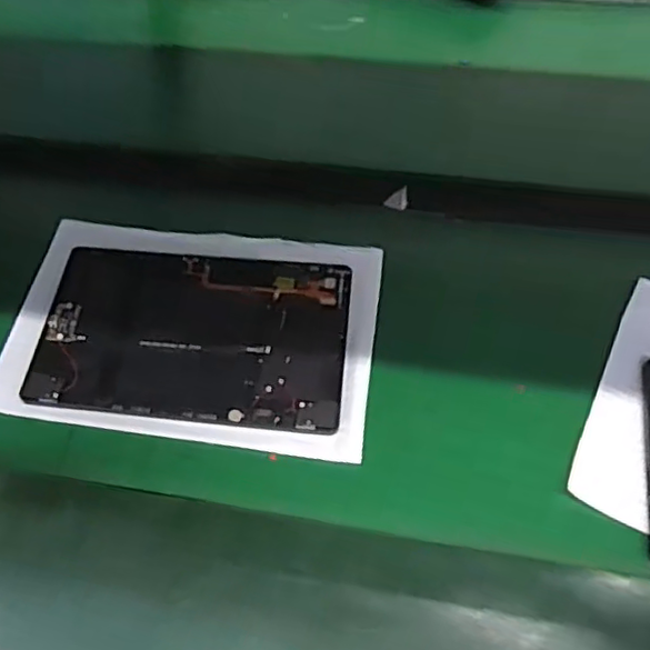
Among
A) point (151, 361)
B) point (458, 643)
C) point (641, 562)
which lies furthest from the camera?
point (151, 361)

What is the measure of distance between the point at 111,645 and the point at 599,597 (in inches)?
11.60

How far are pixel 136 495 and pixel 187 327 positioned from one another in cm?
14.4

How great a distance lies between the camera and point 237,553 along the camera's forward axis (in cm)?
41.5

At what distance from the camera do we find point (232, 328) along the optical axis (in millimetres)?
522

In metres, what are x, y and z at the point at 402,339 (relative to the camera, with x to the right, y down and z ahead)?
(0.055, 0.014, 0.523)

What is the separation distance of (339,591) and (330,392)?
14.2 centimetres

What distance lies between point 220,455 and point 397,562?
138mm

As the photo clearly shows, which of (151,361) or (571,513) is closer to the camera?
(571,513)

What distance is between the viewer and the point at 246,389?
48.7 centimetres

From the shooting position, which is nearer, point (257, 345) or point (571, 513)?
point (571, 513)

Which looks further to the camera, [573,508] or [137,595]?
[573,508]

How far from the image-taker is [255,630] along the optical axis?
0.39m

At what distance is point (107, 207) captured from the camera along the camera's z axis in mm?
799

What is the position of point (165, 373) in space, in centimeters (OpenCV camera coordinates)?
(-12.2, 3.8, 49.4)

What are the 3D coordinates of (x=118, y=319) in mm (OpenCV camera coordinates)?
(-165, -3, 520)

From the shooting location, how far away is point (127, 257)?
0.55 meters

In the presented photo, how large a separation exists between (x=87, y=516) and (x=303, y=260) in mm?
271

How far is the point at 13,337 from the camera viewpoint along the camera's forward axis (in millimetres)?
501

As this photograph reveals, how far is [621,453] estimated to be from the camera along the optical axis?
0.48 metres

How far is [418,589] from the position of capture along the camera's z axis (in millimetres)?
406

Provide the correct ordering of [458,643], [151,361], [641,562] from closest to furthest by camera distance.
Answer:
[458,643] < [641,562] < [151,361]

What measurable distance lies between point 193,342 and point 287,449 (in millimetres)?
117
